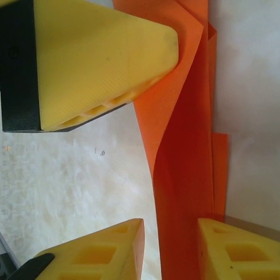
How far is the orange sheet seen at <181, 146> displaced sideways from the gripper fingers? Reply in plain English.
0.004 meters right, more or less.

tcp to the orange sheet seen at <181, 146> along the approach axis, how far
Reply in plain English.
It's 0.016 meters.

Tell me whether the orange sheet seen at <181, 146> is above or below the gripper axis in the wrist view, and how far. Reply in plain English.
I'd say 0.029 meters up.

